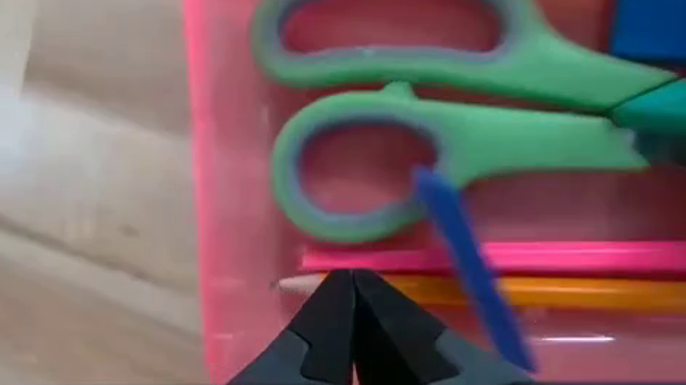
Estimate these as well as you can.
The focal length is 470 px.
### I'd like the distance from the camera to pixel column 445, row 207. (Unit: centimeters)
It's 11.2cm away.

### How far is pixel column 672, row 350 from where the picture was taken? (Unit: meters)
Somewhere near 0.122m.

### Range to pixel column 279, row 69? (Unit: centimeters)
The camera is 12.4cm from pixel column 279, row 69.

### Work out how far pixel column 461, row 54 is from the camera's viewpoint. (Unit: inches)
Looks like 4.6in.

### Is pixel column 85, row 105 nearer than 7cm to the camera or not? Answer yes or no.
No

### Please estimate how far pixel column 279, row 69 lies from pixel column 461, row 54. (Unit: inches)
About 1.8in, straight-line.

